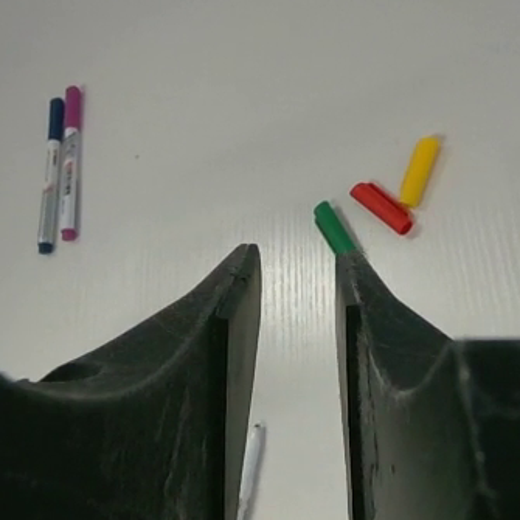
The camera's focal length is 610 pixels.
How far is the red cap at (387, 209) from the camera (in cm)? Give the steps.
Actual size: about 4.2 cm
Edge pixels: (356, 184), (410, 227)
Size in pixels = sqrt((410 - 356)^2 + (227 - 184)^2) = 69 px
Depth = focal length * actual size / size in pixels = 610 * 4.2 / 69 = 37.1 cm
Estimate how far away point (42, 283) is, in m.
0.48
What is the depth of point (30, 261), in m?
0.49
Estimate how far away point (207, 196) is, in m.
0.43
